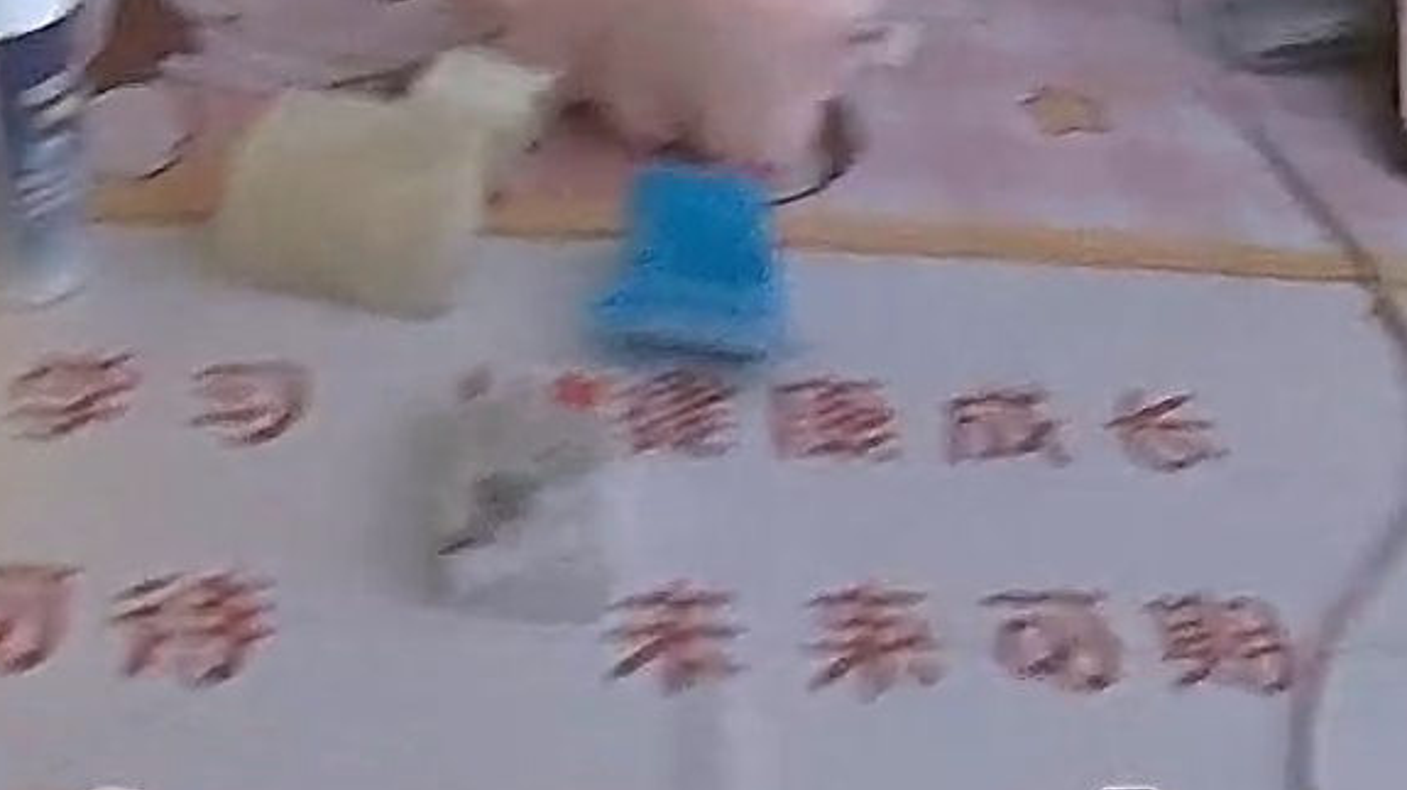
If a plate must go to the left of both the small packet at (515, 505) and the spray bottle at (6, 59) in the image, which one must it go beside, the small packet at (515, 505) or the spray bottle at (6, 59)?
the spray bottle
Would the left-right distance between the spray bottle at (6, 59) and the small packet at (515, 505) start shrinking if the spray bottle at (6, 59) rolled toward the left of the picture?
no
